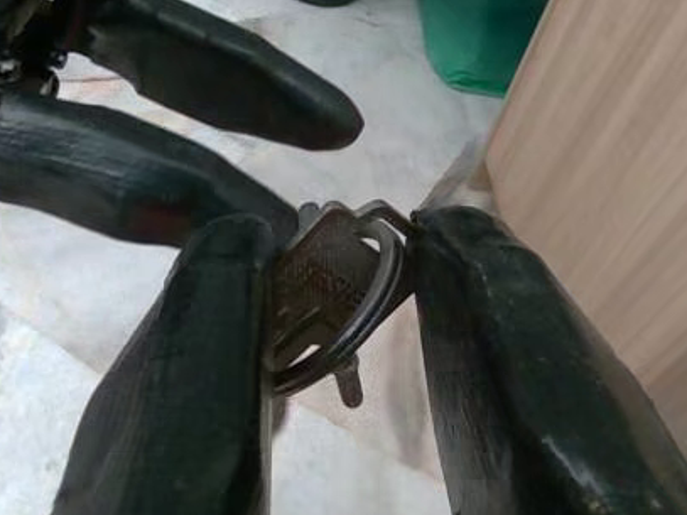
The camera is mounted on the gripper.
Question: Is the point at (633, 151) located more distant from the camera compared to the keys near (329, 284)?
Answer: Yes

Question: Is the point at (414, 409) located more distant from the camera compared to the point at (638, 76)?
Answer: Yes

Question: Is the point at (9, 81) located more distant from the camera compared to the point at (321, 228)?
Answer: Yes

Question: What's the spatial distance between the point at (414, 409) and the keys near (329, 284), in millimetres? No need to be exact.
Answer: I get 906 millimetres.

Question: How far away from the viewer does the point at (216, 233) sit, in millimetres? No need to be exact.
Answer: Depth: 84 millimetres.

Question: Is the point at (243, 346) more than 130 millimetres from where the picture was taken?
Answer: No

